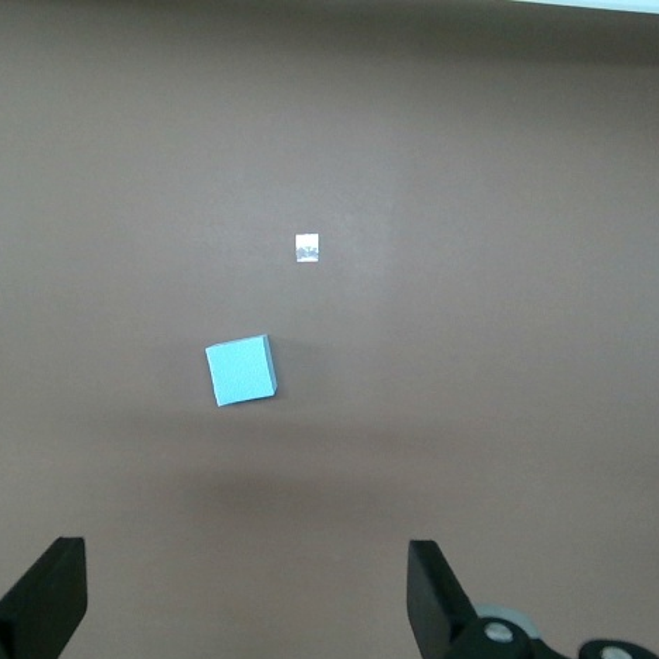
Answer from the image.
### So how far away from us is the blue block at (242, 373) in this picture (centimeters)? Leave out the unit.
54.7

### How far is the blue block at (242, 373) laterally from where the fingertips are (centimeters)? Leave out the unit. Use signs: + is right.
-3.1

